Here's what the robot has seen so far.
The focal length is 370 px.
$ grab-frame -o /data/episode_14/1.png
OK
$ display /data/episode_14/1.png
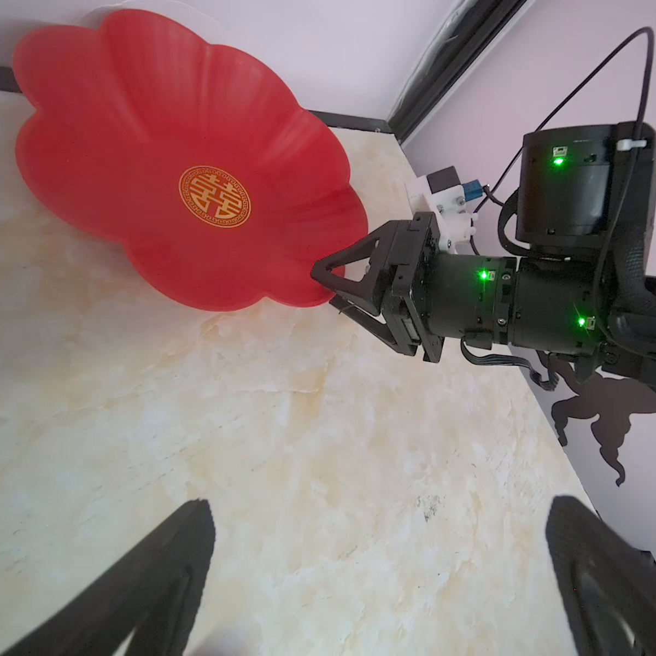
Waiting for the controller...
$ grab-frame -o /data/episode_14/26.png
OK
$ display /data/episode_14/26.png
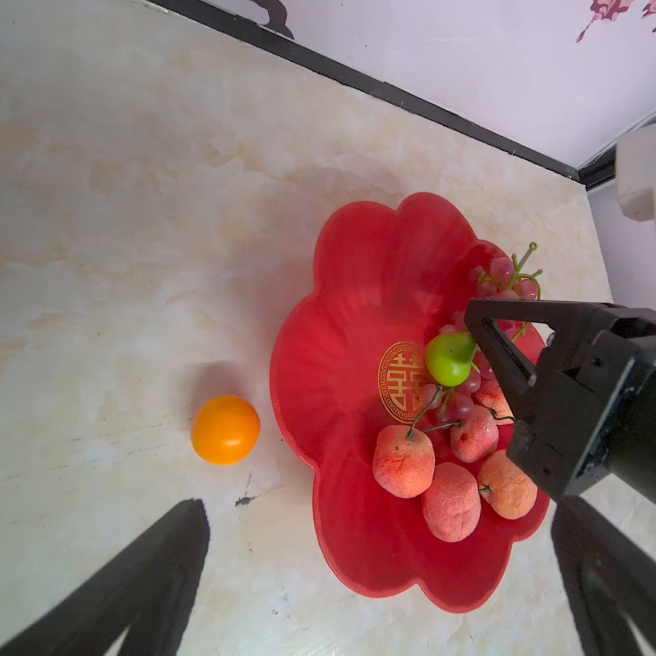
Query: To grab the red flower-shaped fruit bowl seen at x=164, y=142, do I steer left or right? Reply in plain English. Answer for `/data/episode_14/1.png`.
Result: Left.
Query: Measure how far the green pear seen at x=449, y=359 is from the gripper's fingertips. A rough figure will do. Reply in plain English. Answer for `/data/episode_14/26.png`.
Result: Roughly 15 cm.
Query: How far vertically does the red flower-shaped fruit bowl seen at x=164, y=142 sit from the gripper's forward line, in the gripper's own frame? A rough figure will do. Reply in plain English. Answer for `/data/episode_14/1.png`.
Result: I'd say 7 cm up.
